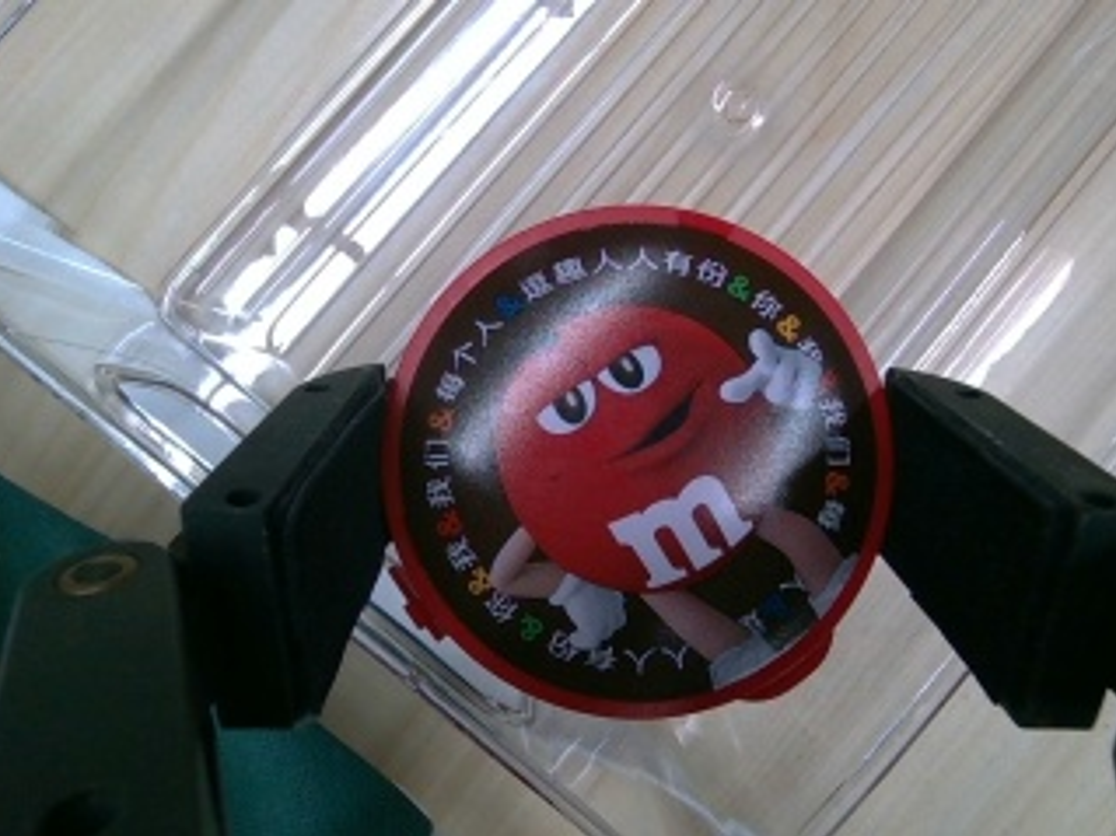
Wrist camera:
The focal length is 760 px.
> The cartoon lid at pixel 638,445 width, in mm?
That'd be about 58 millimetres.
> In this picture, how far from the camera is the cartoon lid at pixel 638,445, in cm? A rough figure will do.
Somewhere near 8 centimetres.
